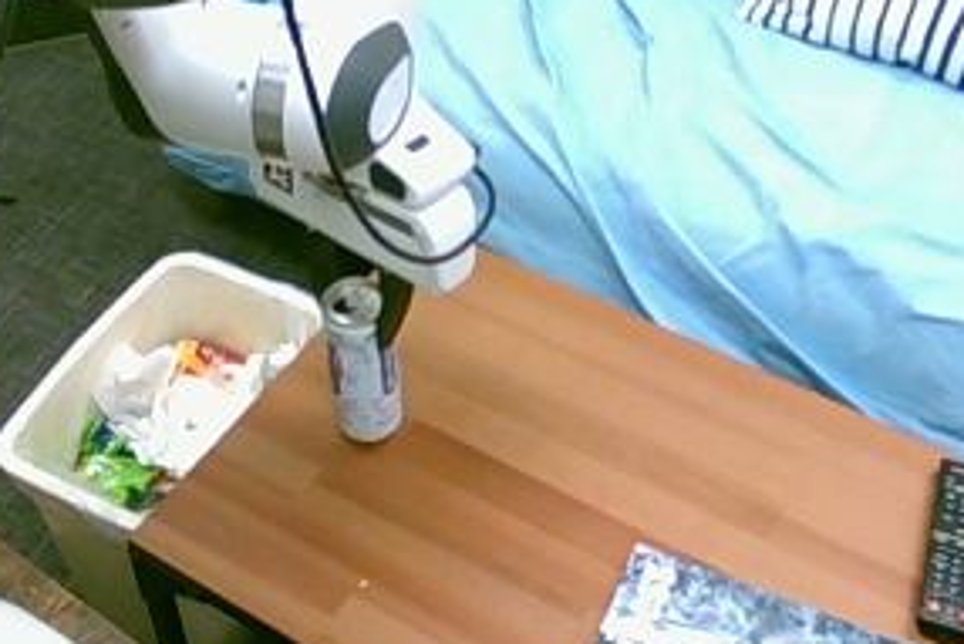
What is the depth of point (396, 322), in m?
1.034
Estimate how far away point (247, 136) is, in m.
0.811
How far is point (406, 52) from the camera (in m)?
0.824
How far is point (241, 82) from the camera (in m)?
0.795
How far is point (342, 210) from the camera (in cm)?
98.1
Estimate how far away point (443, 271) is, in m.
0.933
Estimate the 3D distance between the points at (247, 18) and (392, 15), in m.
0.093
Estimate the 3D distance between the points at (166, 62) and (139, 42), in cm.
3.9
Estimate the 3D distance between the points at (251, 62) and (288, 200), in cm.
23.9
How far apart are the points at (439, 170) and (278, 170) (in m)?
0.163
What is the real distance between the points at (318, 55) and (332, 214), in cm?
22.2
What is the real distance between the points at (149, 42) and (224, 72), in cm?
4.9
